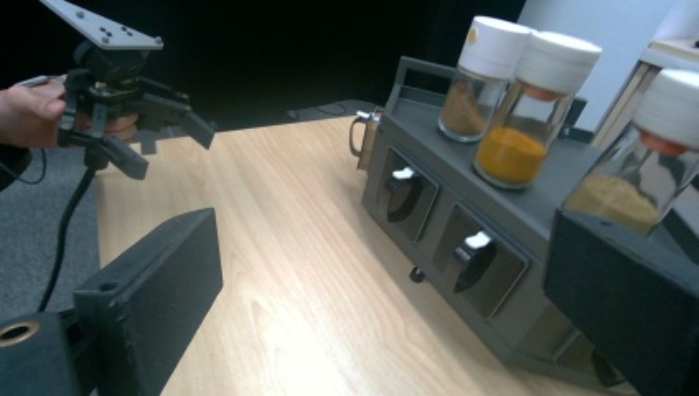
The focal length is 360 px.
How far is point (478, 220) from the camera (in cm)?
32.7
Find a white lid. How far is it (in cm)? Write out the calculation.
Pixel: (559, 56)
Endpoints: (524, 51), (588, 72)
Apparent size = √((588 − 524)² + (72 − 51)²) = 67 px
Real size ≈ 5.6 cm
Depth = focal length × real size ÷ apparent size = 360 × 5.6 ÷ 67 = 30.1 cm
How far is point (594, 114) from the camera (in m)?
1.539
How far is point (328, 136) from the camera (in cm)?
68.0
